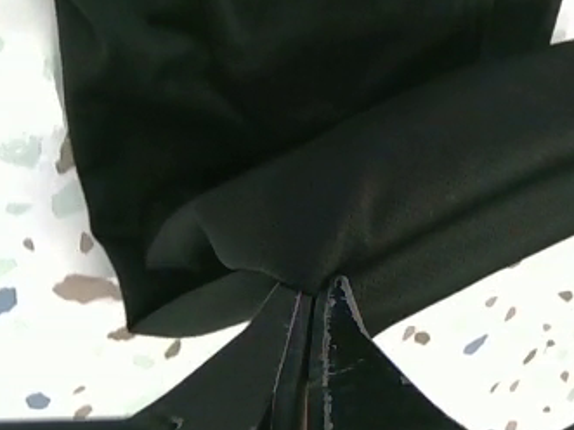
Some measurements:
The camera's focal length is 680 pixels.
Guess how far the black t-shirt located at (307, 11) is from the lens. (Unit: inches)
Answer:
Roughly 10.0 inches.
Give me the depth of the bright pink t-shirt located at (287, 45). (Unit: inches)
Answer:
I can't find the bright pink t-shirt in this picture.
